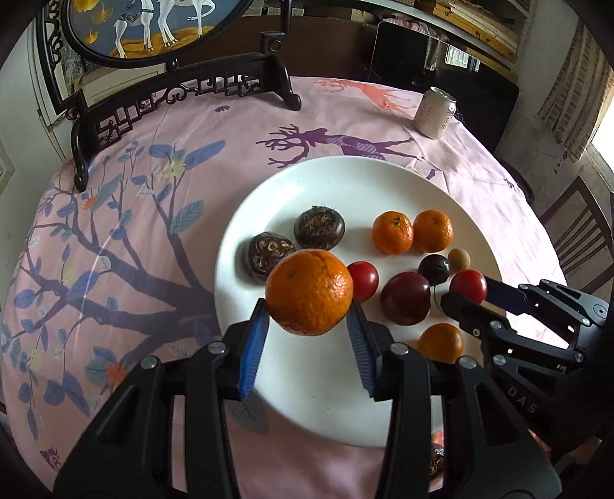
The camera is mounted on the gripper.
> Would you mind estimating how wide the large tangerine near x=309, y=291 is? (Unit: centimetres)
About 4.2 centimetres
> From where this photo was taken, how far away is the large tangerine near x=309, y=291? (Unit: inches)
About 4.0 inches
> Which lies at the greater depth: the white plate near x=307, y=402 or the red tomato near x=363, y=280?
The red tomato
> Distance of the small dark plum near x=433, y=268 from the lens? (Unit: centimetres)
About 17.8 centimetres
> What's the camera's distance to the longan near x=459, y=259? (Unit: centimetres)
About 18.7 centimetres
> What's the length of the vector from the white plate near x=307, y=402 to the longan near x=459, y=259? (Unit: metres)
About 0.178 metres
